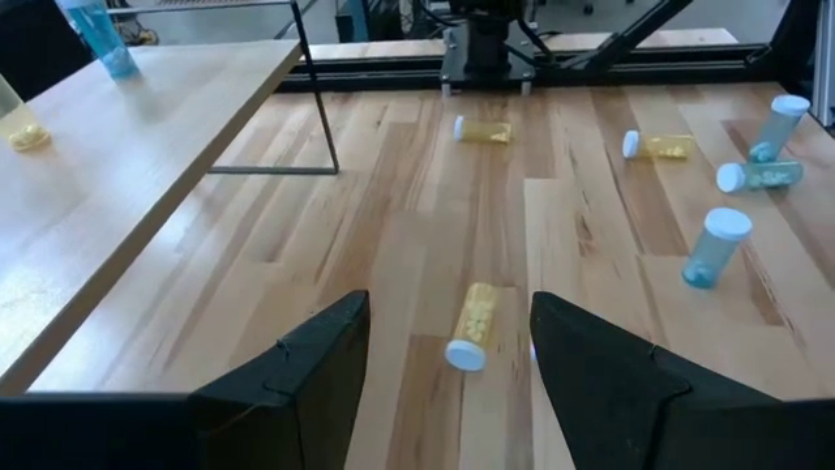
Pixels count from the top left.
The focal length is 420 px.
Does a band rising from the image's bottom edge touch the yellow bottle at pixel x=465, y=347 before it touches the blue bottle at pixel x=728, y=226?
A. no
B. yes
B
Would pushing the blue bottle at pixel x=728, y=226 toward the gripper mean moving it rightward in the camera's view?
A. yes
B. no
B
A tool is carried from the yellow bottle at pixel x=465, y=347 straight over to the blue bottle at pixel x=728, y=226. Does it head right or left in the picture?
A. right
B. left
A
